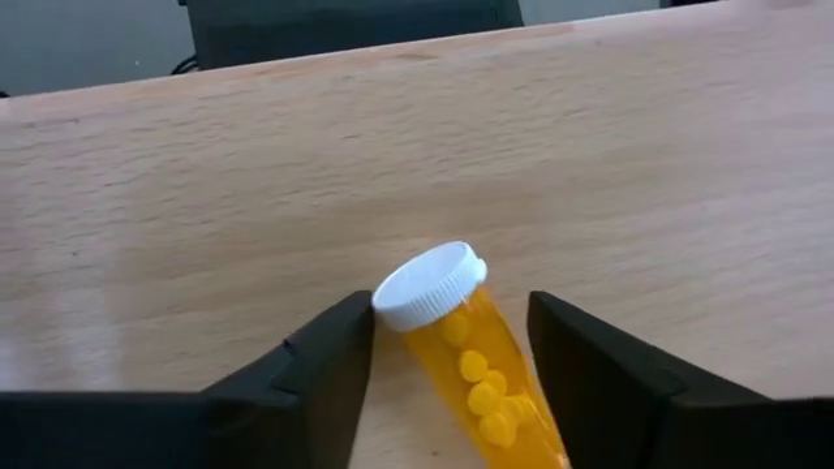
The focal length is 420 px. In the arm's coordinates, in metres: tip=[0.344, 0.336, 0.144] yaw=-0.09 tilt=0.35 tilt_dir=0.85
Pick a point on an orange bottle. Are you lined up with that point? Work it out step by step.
Orange bottle: pixel (468, 358)
Going straight down, the gripper lands at: (458, 311)
Offset right in the image: about -0.002 m
Offset up in the image: about -0.007 m
Image right, in the arm's axes = (cos(yaw), sin(yaw)) = (cos(-0.09), sin(-0.09)) = (0.996, -0.090)
Image up, in the arm's axes = (-sin(yaw), cos(yaw)) = (0.090, 0.996)
Move = offset right * image right + offset up * image up = -0.002 * (0.996, -0.090) + (-0.007) * (0.090, 0.996) = (-0.003, -0.007) m
Target = tip + move = (0.344, 0.336) + (-0.003, -0.007) = (0.341, 0.329) m
Distance to move = sqrt((-0.003)^2 + (-0.007)^2) = 0.008 m
Lined up (within 0.02 m)? 0.008 < 0.02, so yes
